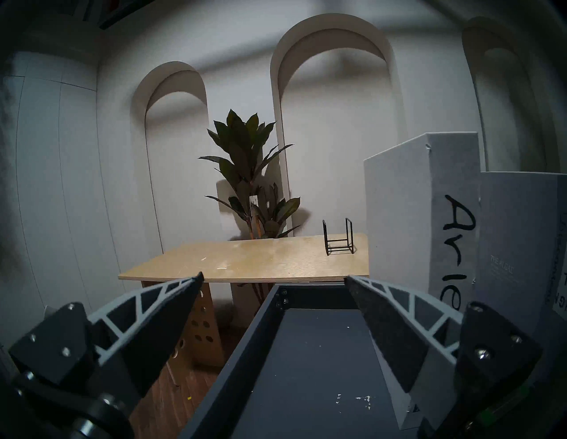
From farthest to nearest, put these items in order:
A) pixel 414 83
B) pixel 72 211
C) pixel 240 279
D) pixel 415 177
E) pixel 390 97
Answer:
pixel 72 211
pixel 390 97
pixel 414 83
pixel 240 279
pixel 415 177

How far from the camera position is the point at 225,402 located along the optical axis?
0.640 ft

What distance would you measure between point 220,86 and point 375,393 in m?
1.75

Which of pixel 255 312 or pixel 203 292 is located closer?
pixel 203 292

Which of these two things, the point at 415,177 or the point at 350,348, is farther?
the point at 350,348

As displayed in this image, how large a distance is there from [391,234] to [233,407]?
25.5 cm

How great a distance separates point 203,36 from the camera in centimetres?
140.6

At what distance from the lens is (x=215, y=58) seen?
141.2 centimetres

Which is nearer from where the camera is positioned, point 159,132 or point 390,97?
point 390,97

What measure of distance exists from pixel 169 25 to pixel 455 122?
2.24 m

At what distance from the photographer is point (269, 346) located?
326 mm

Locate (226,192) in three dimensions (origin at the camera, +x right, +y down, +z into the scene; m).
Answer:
(-0.384, -0.191, 1.559)

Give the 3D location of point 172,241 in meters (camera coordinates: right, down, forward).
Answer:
(-0.994, 0.220, 1.963)

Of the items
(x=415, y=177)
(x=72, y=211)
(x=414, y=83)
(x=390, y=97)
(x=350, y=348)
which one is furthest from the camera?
(x=72, y=211)

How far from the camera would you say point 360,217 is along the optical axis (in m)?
1.52

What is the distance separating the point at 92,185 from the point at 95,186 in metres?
0.02

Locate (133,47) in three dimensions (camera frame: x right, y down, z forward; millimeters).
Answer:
(-1296, -1519, 1547)

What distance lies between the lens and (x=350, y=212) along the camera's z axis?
1538 mm

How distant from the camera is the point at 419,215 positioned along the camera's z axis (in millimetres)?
148

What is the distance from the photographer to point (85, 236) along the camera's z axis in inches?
63.36

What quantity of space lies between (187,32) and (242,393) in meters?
2.16

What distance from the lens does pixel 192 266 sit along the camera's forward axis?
1006 millimetres

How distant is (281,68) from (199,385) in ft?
7.16
